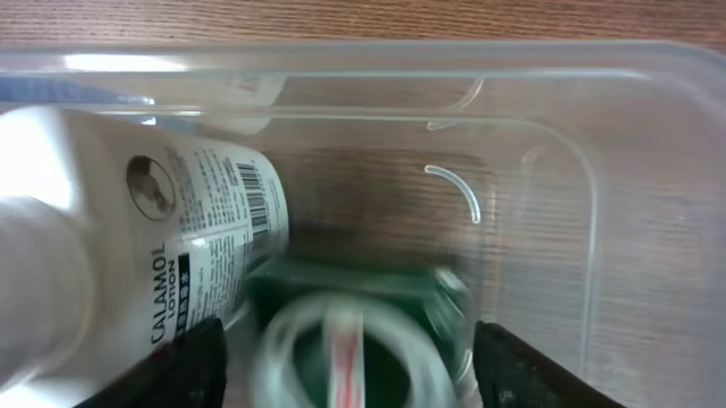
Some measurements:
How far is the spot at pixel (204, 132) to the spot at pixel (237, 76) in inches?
1.1

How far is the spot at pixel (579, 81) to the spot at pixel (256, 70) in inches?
5.2

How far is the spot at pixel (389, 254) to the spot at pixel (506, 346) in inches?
3.3

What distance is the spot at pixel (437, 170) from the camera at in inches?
6.1

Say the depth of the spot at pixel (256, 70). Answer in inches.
6.1

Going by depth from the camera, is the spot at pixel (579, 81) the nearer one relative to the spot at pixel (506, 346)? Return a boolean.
False

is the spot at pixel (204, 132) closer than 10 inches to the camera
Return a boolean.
True

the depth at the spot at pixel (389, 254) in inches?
6.2

